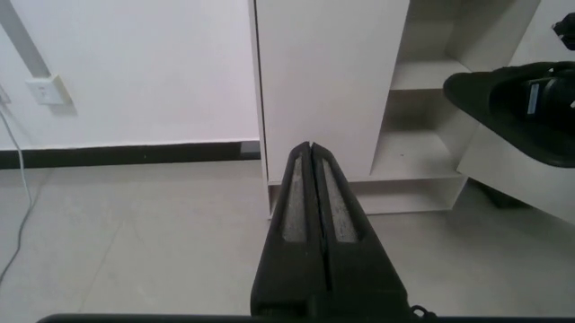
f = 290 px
Work out how much farther the spot at pixel (478, 207) lies from the camera than the spot at pixel (544, 178) does. (in cm) No need to be exact.

21

Give the depth of the spot at pixel (370, 166) relative to the camera. (in cm) No need to be exact.

65

Estimate the camera's range to the spot at pixel (429, 13). (in cm) No need to be exact.

68

what is distance of the spot at pixel (369, 207) to the camera
(in cm) No need to be exact.

76

How much distance separates the camera from the spot at pixel (209, 178)? (in cm) No need to be exact.

85

How far does the camera sit from the spot at pixel (490, 17)? (in cm) No need to be exact.

57

